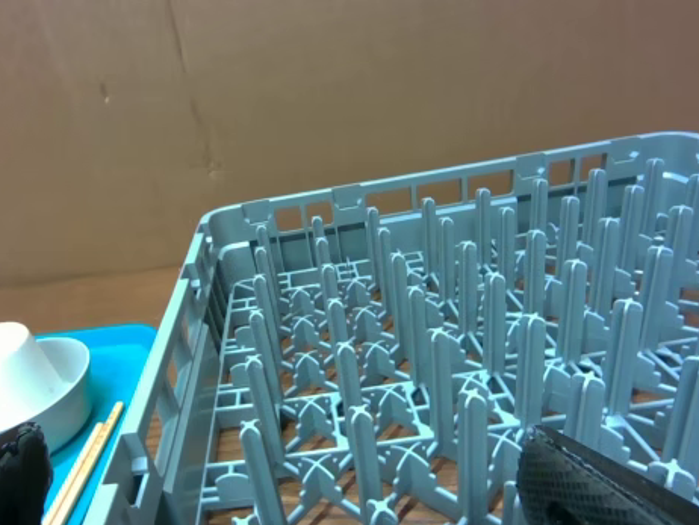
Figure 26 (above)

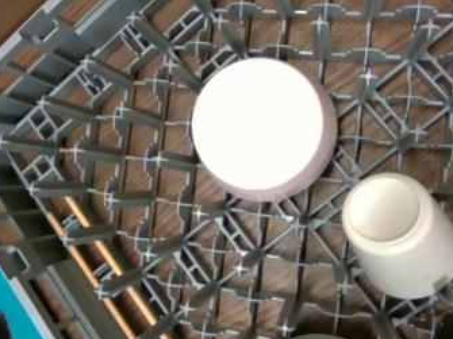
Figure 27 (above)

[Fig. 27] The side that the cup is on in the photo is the right.
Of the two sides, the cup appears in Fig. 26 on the left.
